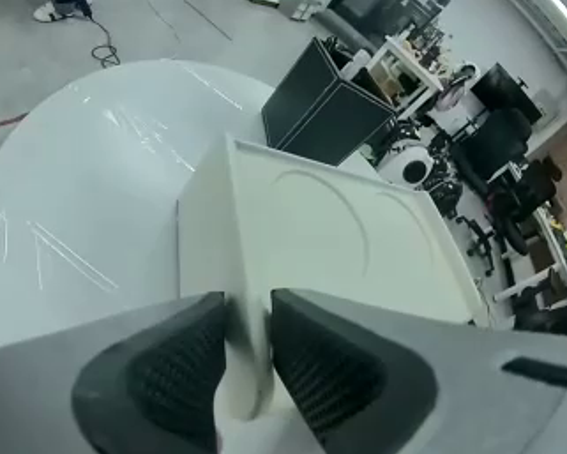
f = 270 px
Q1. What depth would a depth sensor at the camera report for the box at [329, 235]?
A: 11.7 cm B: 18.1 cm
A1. B

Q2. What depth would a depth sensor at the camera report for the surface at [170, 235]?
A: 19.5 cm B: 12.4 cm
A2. A

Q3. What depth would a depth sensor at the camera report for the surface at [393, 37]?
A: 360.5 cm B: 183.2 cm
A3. B

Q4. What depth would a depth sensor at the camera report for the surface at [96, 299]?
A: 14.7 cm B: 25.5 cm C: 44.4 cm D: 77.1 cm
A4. A

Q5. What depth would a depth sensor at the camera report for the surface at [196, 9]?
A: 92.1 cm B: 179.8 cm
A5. B

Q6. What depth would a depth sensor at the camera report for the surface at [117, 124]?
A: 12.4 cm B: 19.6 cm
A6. B

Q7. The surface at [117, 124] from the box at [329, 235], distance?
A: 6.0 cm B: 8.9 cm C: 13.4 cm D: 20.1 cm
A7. D

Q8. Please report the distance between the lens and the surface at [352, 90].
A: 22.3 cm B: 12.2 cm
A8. A

